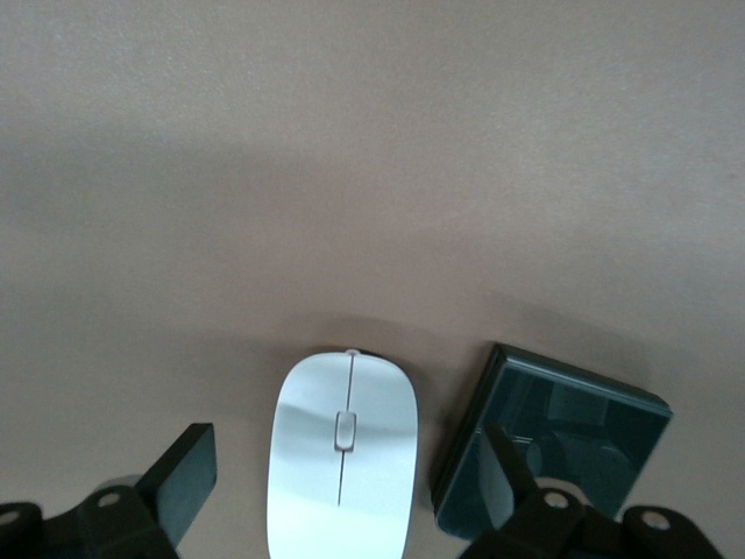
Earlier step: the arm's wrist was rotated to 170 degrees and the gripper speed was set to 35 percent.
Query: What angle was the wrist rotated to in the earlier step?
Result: The wrist was rotated to 170 degrees.
Query: Could you work out how far sideways the hand has to go to line up with the white mouse seen at column 345, row 466?
Result: Left 1 mm.
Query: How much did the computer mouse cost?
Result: I can't tell the price of the mouse from the photo.
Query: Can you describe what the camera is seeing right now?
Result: A white computer mouse with a scroll wheel lies on a plain greyish-beige surface, next to a dark, glossy, square-shaped object set at an angle. Black gripper fingers reach in from the bottom left and bottom right, and soft shadows fall across the surface.
